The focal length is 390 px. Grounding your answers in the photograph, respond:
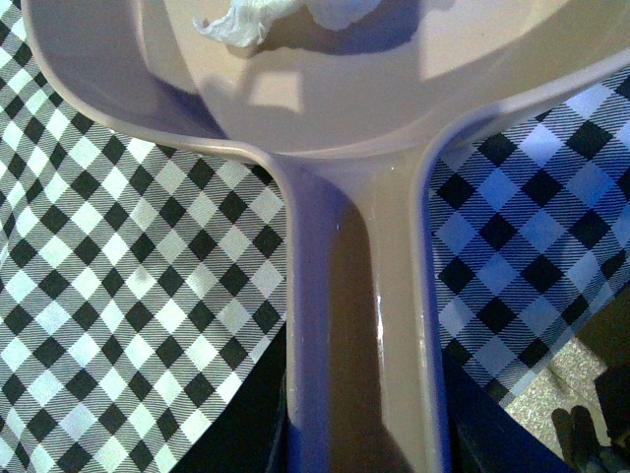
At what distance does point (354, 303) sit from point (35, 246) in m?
0.161

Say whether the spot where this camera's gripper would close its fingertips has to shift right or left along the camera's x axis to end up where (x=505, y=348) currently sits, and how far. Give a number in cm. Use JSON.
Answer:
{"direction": "right", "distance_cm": 5.8}

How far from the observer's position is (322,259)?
85 millimetres

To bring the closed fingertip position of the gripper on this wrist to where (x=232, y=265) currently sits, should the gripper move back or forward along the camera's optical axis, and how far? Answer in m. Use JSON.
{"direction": "forward", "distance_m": 0.056}

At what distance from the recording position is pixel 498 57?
13.9cm

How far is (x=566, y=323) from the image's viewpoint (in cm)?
13.9

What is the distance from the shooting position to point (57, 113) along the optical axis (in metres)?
0.180

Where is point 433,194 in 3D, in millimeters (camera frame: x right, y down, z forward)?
(44, -18, 146)

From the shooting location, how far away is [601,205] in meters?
0.132

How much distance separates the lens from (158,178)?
167mm

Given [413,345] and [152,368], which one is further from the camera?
[152,368]

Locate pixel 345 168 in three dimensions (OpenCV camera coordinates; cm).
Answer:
(0.7, -1.8, 9.4)

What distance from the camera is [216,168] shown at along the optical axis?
162 mm

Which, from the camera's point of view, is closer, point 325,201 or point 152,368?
point 325,201

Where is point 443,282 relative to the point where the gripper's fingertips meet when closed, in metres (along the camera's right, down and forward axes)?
(0.038, -0.007, 0.040)

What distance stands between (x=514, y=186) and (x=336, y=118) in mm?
69

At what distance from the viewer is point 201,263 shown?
0.529 feet

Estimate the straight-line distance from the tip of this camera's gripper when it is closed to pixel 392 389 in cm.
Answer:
2.6

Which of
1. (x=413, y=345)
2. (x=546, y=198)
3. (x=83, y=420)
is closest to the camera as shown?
(x=413, y=345)

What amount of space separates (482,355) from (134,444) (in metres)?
0.147

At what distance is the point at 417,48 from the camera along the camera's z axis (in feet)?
0.482

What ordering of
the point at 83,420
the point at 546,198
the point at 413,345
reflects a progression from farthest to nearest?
1. the point at 83,420
2. the point at 546,198
3. the point at 413,345

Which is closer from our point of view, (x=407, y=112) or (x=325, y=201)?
(x=325, y=201)

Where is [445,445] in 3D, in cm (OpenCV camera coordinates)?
(2.3, 3.5, 6.7)

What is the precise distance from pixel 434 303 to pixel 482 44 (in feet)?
0.378

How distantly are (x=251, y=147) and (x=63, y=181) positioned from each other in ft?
0.442
